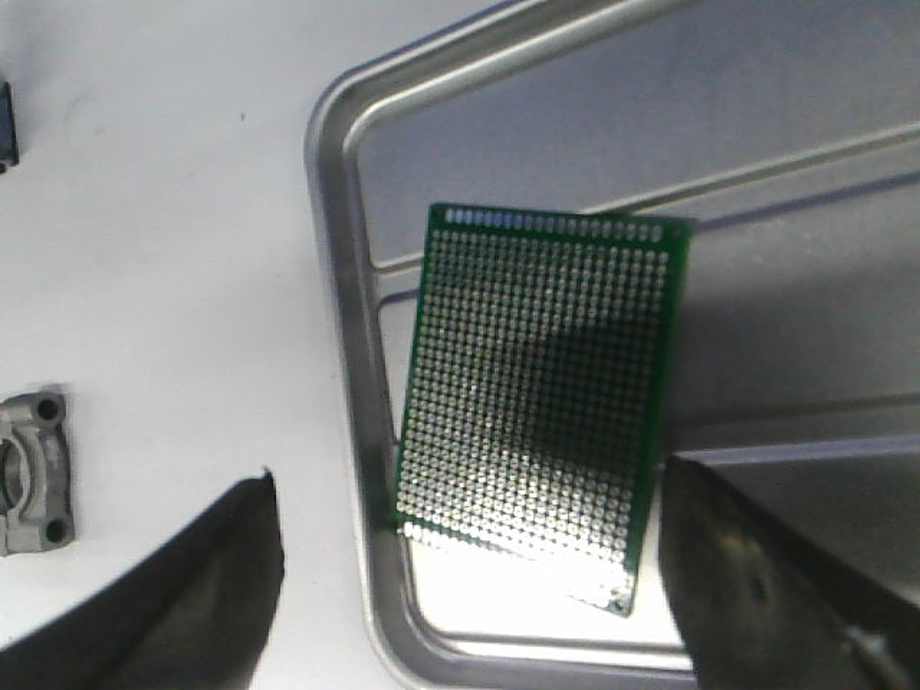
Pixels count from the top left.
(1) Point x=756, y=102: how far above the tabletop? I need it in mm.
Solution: 0 mm
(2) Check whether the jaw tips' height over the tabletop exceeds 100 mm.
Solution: No
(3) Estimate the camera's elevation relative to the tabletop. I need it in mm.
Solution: 145 mm
